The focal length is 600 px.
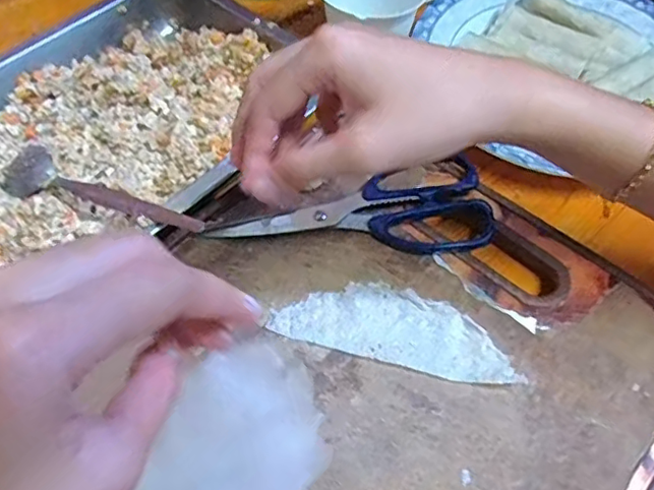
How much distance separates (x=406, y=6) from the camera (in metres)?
0.446

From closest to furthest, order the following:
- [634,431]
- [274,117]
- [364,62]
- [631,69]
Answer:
[364,62] → [274,117] → [634,431] → [631,69]

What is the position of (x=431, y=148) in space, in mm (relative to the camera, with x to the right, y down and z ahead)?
(44, -41, 253)

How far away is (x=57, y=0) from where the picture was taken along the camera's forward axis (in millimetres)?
537

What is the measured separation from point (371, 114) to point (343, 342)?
143mm

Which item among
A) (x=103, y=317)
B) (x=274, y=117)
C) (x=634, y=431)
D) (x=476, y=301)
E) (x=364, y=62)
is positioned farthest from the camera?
(x=476, y=301)

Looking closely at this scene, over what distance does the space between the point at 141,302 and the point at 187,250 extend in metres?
0.225

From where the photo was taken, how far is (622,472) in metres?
0.299

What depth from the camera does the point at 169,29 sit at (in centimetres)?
50.0

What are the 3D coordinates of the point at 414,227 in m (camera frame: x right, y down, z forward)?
(0.056, -0.011, 0.384)

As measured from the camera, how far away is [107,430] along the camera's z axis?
6.12 inches

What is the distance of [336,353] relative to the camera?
0.335m

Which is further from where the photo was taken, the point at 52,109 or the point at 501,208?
the point at 52,109

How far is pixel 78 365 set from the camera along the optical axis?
0.134 metres

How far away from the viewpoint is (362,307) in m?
0.350

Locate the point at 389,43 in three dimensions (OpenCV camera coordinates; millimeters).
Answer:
(26, -85, 251)

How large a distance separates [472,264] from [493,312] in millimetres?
33

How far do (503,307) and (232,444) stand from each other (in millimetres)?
191

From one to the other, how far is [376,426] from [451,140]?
0.506ft

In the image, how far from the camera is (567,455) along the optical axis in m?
0.304

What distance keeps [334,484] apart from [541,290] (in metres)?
0.181

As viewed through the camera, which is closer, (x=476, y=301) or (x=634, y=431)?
(x=634, y=431)

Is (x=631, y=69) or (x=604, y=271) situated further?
(x=631, y=69)
